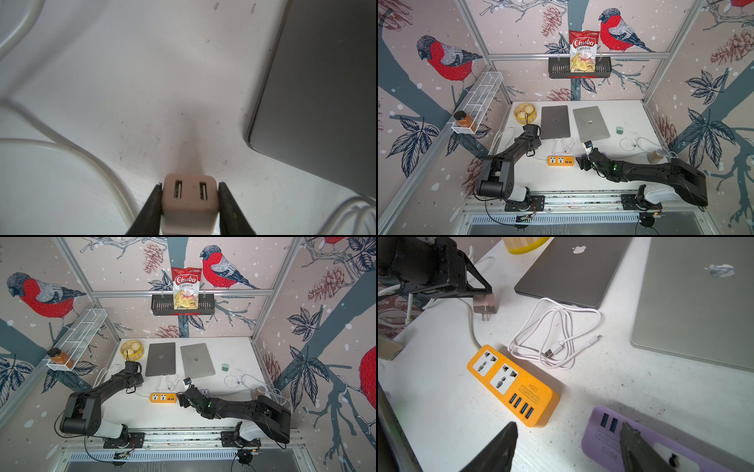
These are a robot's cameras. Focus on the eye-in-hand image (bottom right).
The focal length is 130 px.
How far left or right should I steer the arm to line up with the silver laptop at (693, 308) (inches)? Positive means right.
7.3
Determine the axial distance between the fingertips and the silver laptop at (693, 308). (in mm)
139
